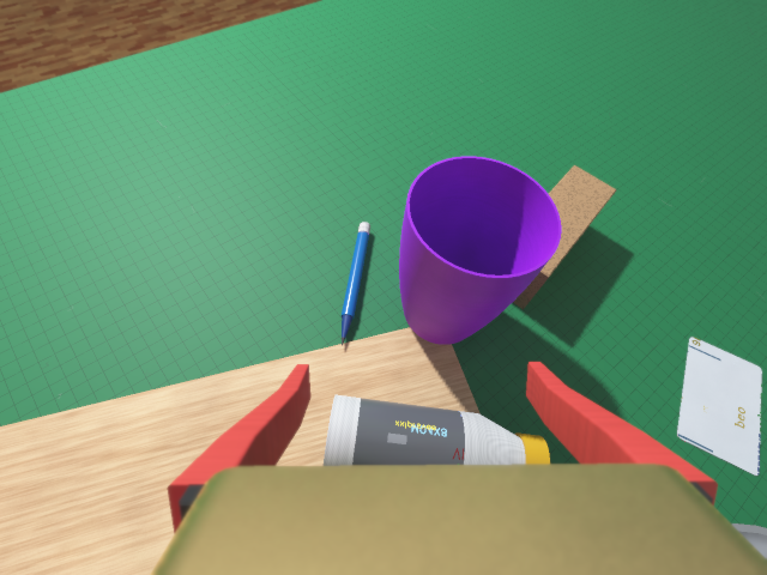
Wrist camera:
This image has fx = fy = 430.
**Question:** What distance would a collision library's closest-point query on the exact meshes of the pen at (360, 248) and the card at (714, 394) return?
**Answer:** 234 millimetres

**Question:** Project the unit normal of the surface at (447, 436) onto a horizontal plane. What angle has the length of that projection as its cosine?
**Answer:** 83°

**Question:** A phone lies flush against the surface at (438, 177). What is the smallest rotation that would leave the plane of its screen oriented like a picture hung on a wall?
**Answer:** 1°

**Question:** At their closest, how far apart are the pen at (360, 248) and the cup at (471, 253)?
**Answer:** 32 millimetres

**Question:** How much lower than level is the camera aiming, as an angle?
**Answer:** 59°

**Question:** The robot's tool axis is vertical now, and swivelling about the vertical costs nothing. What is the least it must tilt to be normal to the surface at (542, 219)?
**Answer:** 89°

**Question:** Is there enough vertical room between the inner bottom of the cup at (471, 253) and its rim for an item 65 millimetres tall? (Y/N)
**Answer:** Y

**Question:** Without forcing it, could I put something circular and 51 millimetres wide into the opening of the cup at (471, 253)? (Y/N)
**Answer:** Y

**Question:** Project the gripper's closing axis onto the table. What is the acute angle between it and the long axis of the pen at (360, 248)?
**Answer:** 82°

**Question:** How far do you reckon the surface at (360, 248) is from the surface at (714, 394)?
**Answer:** 278 millimetres

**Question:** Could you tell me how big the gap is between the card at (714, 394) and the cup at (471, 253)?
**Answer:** 149 millimetres

